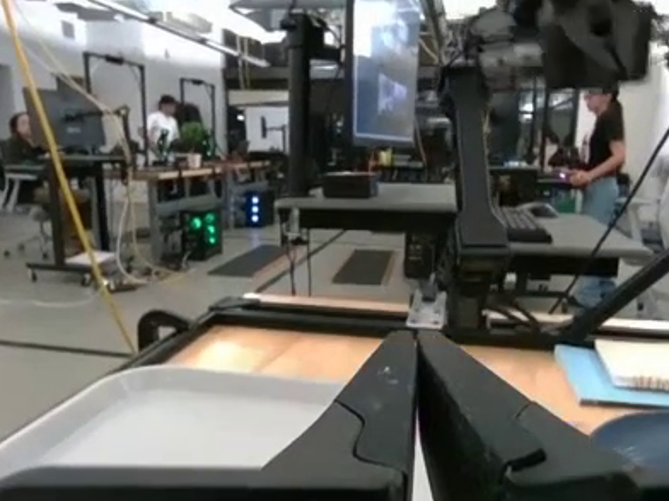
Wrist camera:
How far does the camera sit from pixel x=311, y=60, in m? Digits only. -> 1.271
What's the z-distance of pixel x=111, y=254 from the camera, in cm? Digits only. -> 447.0
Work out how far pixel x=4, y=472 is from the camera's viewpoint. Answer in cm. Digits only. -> 43.8
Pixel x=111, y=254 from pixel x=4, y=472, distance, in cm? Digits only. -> 430.5
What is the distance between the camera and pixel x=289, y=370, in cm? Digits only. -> 66.2
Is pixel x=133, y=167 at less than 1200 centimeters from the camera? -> yes
